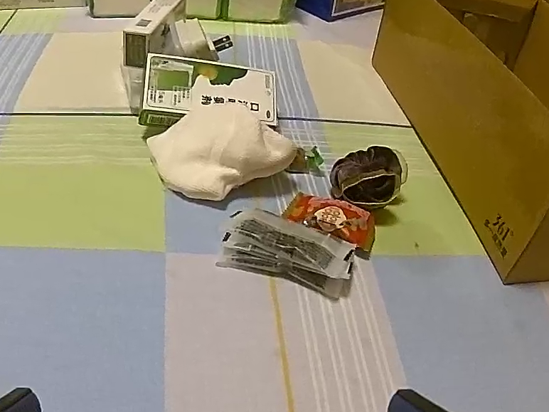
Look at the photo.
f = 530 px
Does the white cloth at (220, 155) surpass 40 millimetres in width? Yes.
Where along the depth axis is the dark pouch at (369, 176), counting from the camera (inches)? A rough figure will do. Looks like 15 inches.
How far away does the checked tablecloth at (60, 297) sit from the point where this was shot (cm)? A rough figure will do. Its depth is about 33 centimetres.
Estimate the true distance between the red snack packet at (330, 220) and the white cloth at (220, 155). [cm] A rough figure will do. Around 9 centimetres.
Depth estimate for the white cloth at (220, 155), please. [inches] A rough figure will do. Somewhere near 15 inches.
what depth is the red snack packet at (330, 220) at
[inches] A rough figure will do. Its depth is about 15 inches.
